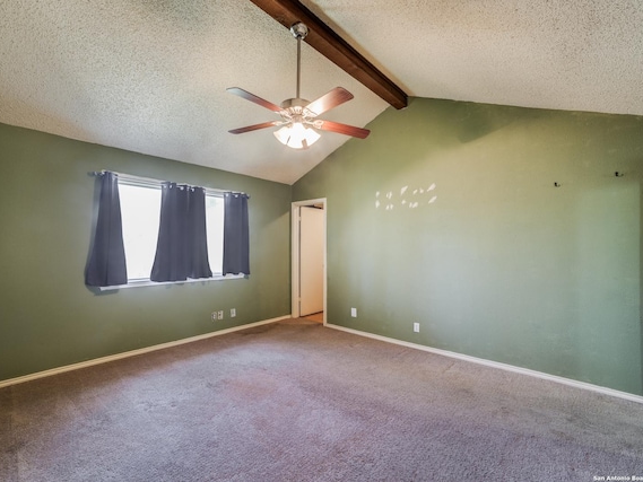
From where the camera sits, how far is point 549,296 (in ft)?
9.57

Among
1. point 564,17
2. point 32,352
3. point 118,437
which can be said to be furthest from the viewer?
point 32,352

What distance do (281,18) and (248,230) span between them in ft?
10.0

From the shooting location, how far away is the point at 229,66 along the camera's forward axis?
281 centimetres

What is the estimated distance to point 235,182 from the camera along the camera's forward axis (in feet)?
15.4

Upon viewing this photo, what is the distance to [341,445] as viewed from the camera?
1980mm

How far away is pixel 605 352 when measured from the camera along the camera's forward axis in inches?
104

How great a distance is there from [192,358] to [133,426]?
1.32m

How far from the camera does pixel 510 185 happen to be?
3148 mm

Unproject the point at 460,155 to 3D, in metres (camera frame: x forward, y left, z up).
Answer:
(3.50, -1.64, 1.01)

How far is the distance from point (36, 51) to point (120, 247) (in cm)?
193

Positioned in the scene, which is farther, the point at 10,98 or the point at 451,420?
the point at 10,98

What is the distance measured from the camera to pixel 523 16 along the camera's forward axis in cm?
180

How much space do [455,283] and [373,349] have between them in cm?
131

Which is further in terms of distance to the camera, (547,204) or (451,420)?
(547,204)

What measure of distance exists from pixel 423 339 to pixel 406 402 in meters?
1.40

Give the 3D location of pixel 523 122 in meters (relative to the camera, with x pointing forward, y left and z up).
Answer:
(3.07, -2.11, 1.23)

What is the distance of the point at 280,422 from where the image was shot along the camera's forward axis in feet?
7.35

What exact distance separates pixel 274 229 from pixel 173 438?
3524 millimetres

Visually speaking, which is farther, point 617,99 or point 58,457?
point 617,99

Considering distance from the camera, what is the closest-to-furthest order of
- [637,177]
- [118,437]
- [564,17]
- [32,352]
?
[564,17]
[118,437]
[637,177]
[32,352]

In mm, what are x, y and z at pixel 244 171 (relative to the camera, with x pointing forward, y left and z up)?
(4697, 1185, 1087)

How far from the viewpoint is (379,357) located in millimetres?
3541
